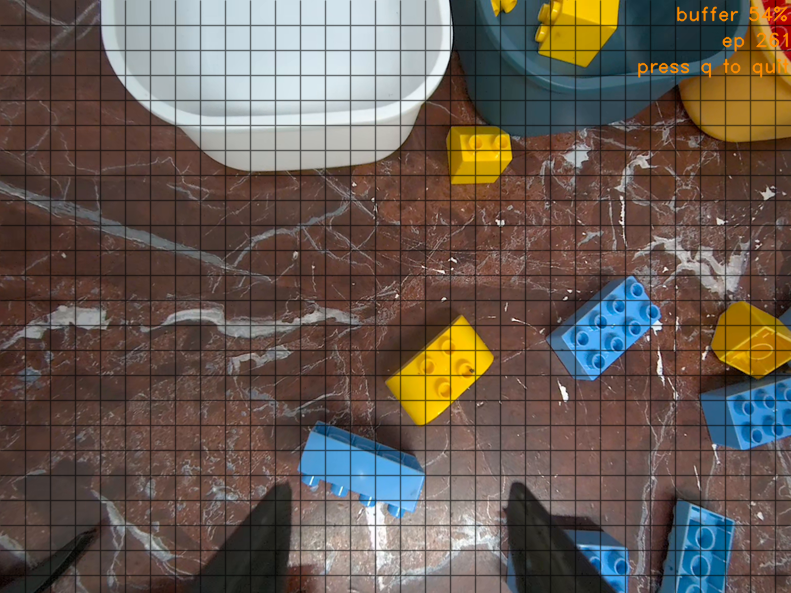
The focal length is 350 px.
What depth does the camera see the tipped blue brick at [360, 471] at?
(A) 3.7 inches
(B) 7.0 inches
B

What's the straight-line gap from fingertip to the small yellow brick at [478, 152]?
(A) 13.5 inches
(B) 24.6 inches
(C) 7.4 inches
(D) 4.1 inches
C

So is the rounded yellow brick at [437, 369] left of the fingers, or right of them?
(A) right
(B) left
A

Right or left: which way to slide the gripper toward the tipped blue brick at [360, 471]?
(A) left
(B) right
A

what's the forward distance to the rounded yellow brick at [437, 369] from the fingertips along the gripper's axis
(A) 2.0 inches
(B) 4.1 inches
B

